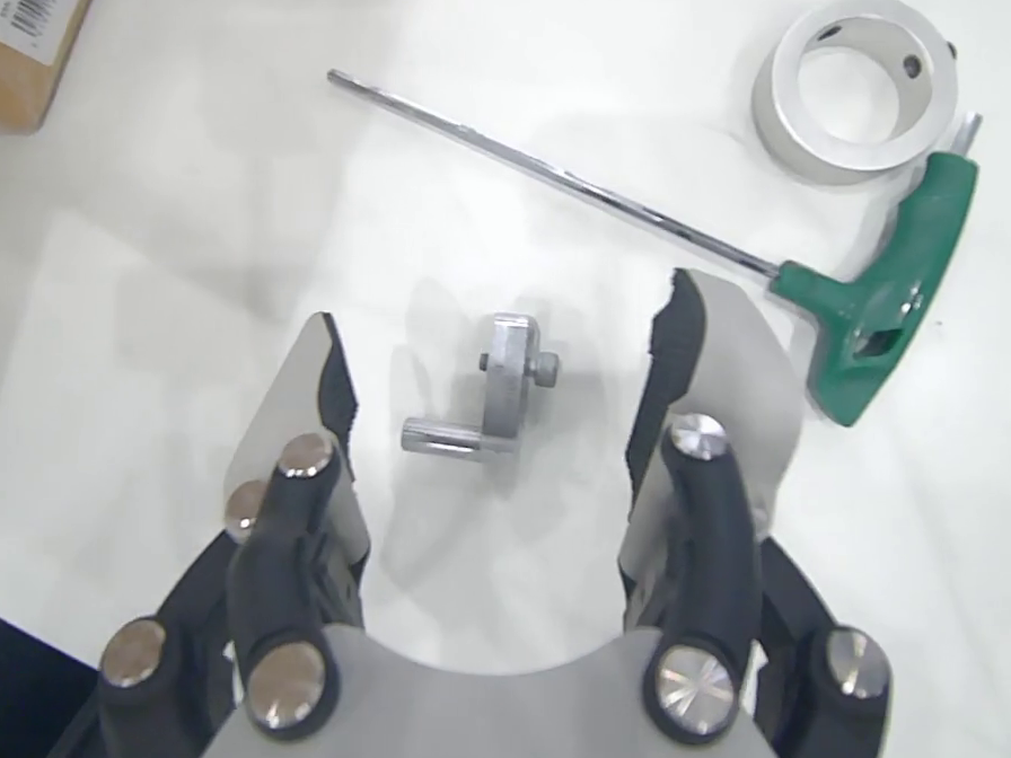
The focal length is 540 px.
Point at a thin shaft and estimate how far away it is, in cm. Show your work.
Position in the image: (392, 103)
Opposite edges: (327, 74), (778, 274)
Size in pixels = sqrt((778 - 327)^2 + (274 - 74)^2) = 493 px
True size: about 15.3 cm
Distance from the camera = focal length * true size / size in pixels = 540 * 15.3 / 493 = 16.8 cm
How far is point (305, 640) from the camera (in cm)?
6.2
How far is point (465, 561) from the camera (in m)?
0.16
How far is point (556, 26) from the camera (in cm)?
16.5
